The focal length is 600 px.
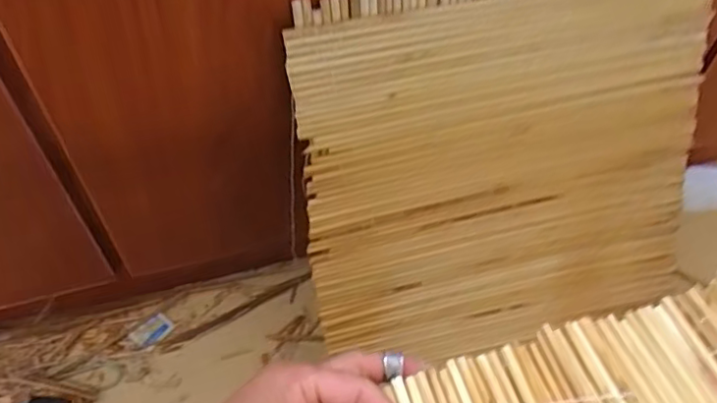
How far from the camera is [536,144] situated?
0.653 m

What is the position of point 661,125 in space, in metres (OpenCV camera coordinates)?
(0.342, -0.086, 0.677)

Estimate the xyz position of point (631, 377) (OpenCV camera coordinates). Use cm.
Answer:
(14.8, 9.6, 32.6)

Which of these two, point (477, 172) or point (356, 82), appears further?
point (477, 172)

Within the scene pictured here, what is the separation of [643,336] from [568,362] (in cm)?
5.1

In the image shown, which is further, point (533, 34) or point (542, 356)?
point (533, 34)

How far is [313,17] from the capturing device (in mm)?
526

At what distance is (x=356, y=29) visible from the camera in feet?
1.769

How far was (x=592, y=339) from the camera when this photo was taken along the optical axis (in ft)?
1.118

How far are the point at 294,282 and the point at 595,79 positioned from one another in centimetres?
47.9

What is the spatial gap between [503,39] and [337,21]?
169 mm

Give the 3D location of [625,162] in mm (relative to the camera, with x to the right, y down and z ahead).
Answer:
(306, -45, 688)

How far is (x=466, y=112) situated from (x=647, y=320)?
31.3 centimetres

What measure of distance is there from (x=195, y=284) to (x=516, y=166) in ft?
1.544

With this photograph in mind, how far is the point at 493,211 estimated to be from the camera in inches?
26.59

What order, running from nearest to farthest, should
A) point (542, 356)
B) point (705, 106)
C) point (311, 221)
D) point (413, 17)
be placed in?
point (542, 356) → point (413, 17) → point (311, 221) → point (705, 106)

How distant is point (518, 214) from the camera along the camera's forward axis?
26.96 inches

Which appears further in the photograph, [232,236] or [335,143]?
[232,236]

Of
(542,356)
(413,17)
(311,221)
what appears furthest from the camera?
(311,221)

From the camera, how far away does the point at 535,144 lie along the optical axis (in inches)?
25.69

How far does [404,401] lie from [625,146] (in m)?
0.485

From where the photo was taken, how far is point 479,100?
0.612m

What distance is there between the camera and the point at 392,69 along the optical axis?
56.9 cm
